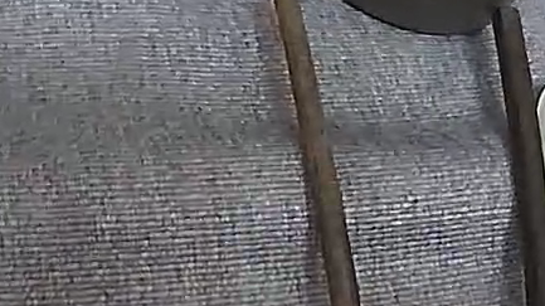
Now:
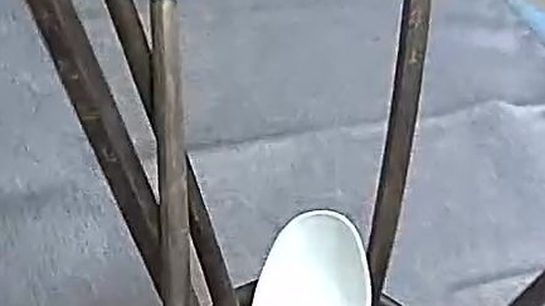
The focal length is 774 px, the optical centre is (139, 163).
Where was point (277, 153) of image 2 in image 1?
out of view
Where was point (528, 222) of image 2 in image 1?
out of view
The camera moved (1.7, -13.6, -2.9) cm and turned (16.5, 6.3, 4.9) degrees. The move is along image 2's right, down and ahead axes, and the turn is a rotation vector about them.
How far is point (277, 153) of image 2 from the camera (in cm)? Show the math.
In image 1: out of view, so can't triangulate
Depth ≈ 38.3 cm
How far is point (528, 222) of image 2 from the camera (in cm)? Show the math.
In image 1: out of view, so can't triangulate
Depth ≈ 38.5 cm
